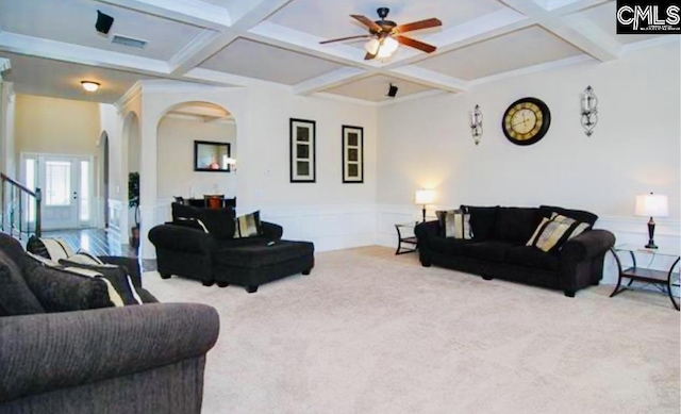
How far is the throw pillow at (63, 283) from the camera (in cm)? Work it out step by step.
Edges: (24, 277), (113, 306)
Physical size ≈ 37.0 cm
Size in the image = √((113 − 24)² + (306 − 277)²) = 94 px
Focal length ≈ 430 px
Distance from the camera = focal length × physical size ÷ size in the image = 430 × 37.0 ÷ 94 = 169.3 cm
